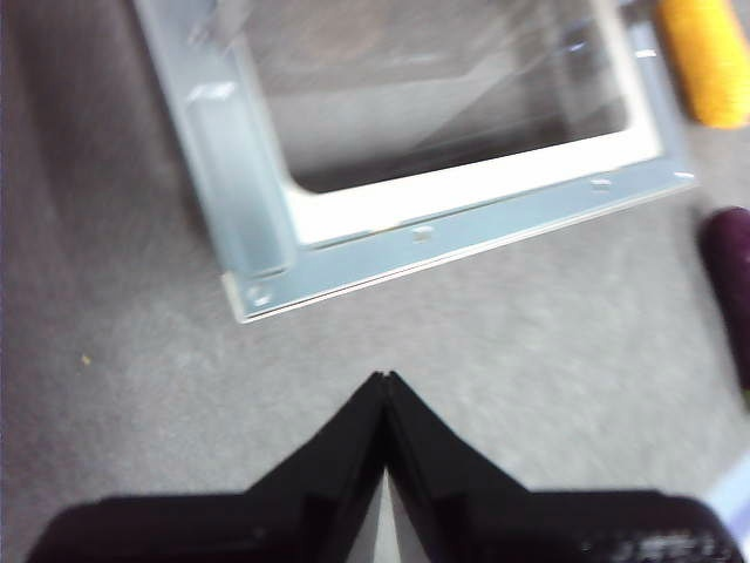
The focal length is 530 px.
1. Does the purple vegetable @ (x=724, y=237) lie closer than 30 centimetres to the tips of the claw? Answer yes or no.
No.
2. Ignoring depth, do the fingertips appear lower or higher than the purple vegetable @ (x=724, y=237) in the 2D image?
Lower.
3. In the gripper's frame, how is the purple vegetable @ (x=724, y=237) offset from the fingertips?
25.1 centimetres to the right, 3.7 centimetres down, 27.7 centimetres forward.
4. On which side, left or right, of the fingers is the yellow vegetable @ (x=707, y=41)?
Right.
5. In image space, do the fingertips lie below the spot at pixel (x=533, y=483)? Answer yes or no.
No.
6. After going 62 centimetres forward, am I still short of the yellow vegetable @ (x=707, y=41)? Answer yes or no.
No.
